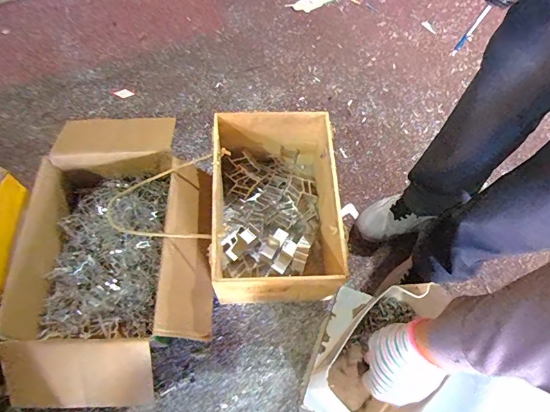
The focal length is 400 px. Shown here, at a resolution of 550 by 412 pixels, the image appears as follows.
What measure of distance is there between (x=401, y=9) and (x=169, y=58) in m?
0.782

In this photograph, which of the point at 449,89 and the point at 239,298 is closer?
the point at 239,298

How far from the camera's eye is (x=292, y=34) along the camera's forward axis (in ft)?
4.100

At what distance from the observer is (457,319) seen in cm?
36.5

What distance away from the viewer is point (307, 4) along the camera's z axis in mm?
1322

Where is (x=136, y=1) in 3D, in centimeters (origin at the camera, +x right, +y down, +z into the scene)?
(-43.2, -64.0, 124.1)

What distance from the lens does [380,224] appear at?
92.0 cm

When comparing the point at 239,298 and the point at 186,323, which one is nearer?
the point at 186,323

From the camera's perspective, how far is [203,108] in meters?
1.115

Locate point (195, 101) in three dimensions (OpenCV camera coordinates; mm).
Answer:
(-224, -293, 1120)

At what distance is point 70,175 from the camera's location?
2.920ft

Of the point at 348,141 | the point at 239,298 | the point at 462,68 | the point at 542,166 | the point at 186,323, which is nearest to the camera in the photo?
the point at 542,166

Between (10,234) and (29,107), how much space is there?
486mm

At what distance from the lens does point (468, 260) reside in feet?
2.532

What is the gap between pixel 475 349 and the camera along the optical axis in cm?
33.9

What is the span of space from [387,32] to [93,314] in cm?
116.2

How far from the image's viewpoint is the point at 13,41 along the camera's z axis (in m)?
1.141

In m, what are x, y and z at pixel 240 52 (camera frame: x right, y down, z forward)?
(-0.105, -0.467, 1.207)

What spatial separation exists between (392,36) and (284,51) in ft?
1.167

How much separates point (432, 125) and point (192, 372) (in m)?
0.893

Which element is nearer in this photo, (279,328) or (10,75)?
(279,328)

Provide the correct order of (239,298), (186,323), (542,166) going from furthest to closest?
(239,298) > (186,323) > (542,166)

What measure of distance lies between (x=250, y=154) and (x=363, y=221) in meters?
0.312
